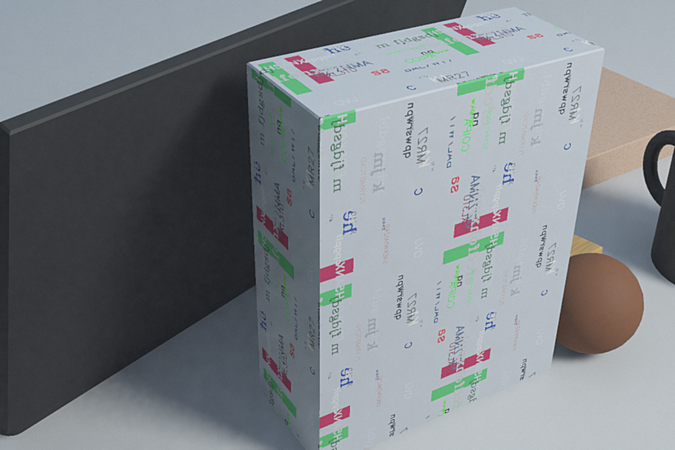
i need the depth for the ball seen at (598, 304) 50.6 centimetres.
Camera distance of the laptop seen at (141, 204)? 43.6 centimetres.
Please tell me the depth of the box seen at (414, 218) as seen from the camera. 41.6 centimetres.
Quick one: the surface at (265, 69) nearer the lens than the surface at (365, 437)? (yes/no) Yes.
